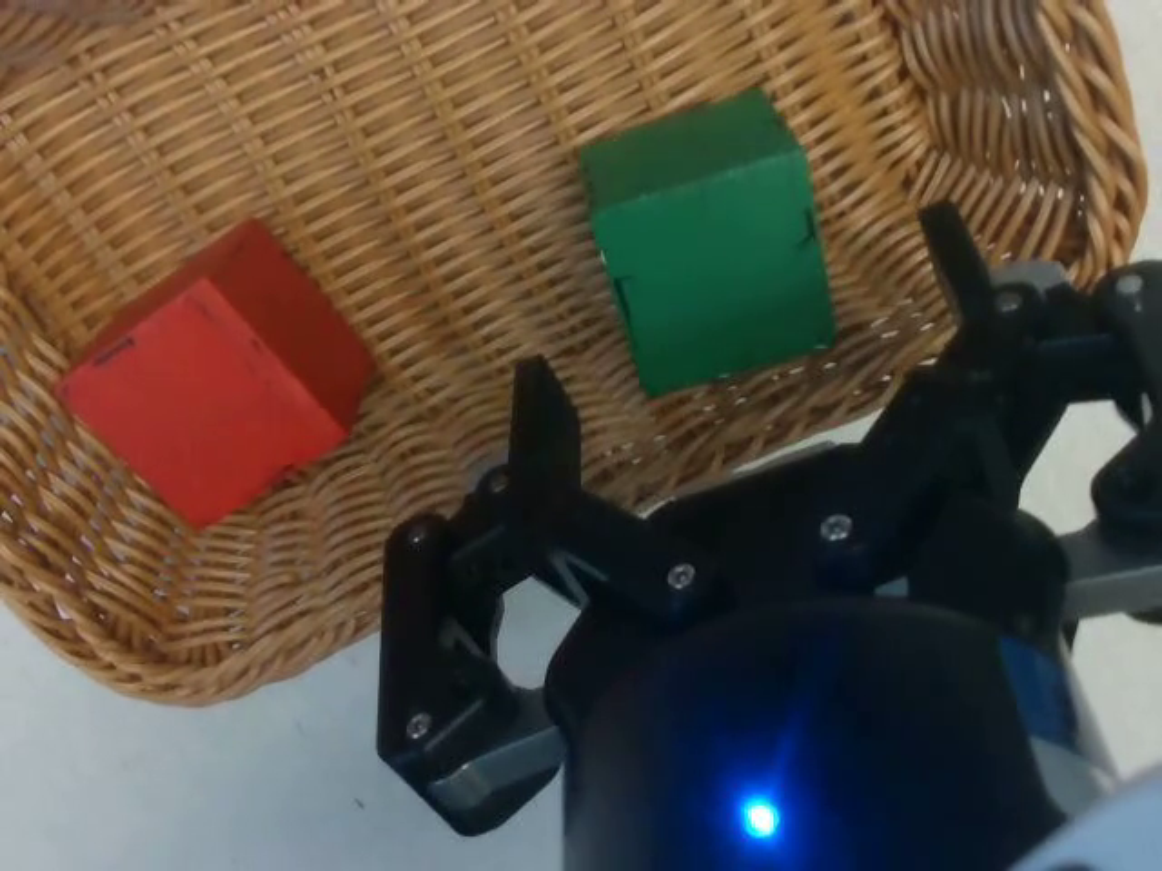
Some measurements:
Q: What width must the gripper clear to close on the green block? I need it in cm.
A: 4.8 centimetres
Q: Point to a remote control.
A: Not in frame
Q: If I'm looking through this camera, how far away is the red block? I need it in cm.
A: 25.8 centimetres
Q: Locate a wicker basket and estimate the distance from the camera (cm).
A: (362, 111), 28.6 centimetres
